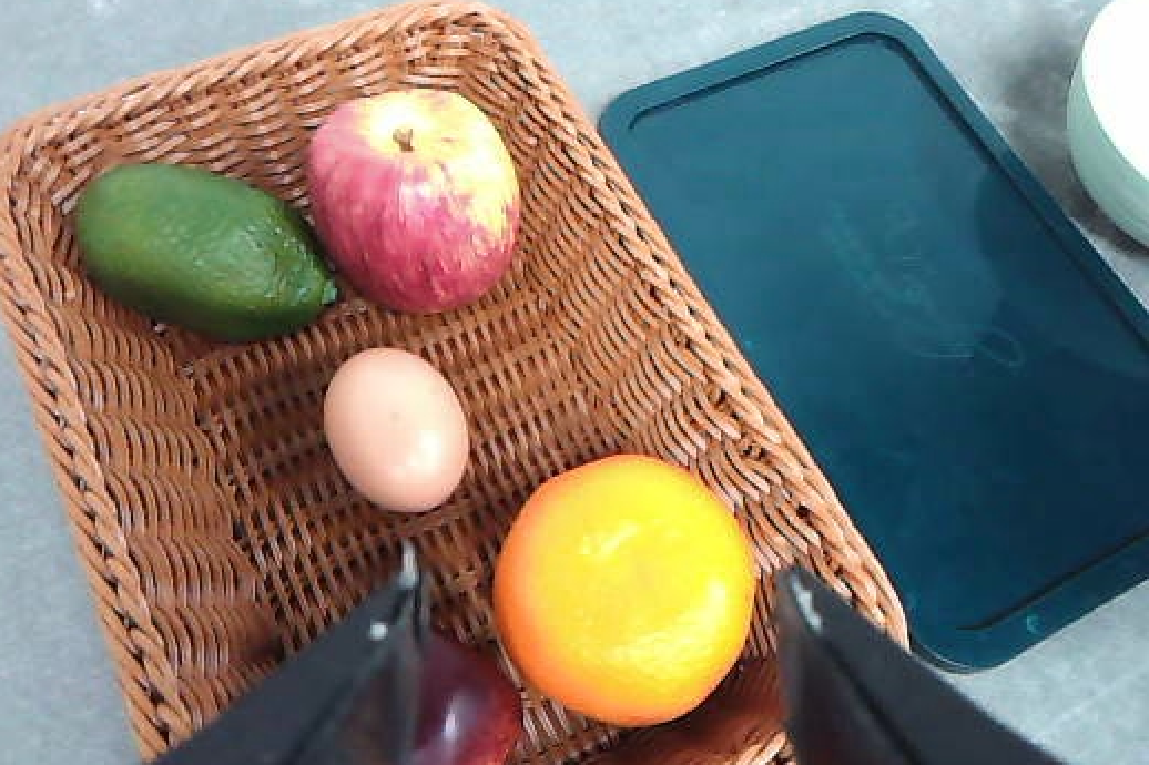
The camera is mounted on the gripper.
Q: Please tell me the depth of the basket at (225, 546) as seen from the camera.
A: 32 cm
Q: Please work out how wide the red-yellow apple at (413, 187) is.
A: 7 cm
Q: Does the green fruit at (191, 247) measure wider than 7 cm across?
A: nope
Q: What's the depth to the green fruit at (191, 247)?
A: 32 cm
